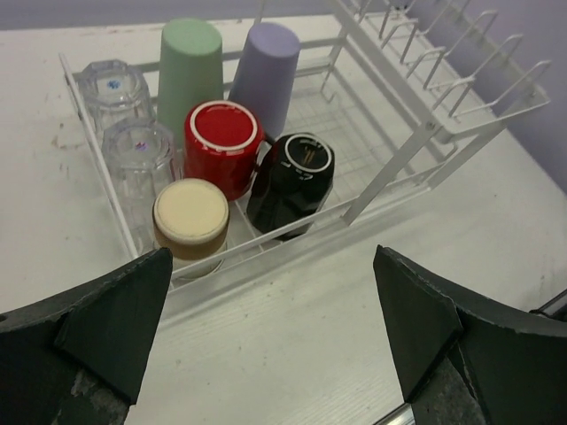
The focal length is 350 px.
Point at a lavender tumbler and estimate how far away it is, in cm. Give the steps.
Position in the image: (262, 86)
Edge pixels: (237, 71), (292, 84)
Span in pixels = √((292 - 237)² + (84 - 71)²) = 57 px
Physical span ≈ 6.7 cm
Depth = focal length · physical span / span in pixels = 350 · 6.7 / 57 = 41.1 cm
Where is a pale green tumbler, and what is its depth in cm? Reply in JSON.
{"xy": [191, 43], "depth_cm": 34.5}
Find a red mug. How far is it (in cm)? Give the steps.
Position in the image: (225, 136)
Edge pixels: (184, 128), (256, 163)
Span in pixels = √((256 - 184)² + (163 - 128)²) = 80 px
Physical span ≈ 8.1 cm
Depth = focal length · physical span / span in pixels = 350 · 8.1 / 80 = 35.4 cm
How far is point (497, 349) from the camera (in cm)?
6.7
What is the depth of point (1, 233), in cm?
37.4
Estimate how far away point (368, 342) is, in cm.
42.0
